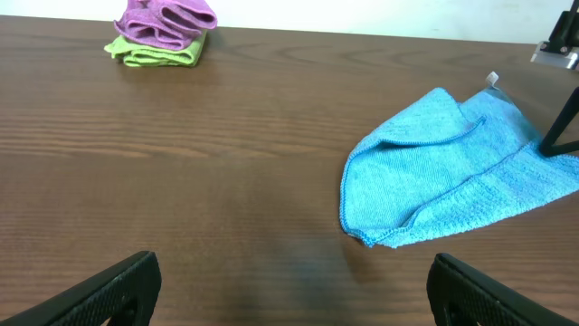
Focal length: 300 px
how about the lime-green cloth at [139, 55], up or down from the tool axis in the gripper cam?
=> Up
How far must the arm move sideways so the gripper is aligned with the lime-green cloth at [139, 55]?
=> 21.8 cm to the left
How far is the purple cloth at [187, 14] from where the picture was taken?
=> About 40.9 cm
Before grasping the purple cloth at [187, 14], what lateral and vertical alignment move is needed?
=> 14.6 cm to the left and 7.9 cm up
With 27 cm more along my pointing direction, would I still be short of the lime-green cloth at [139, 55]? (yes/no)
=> Yes
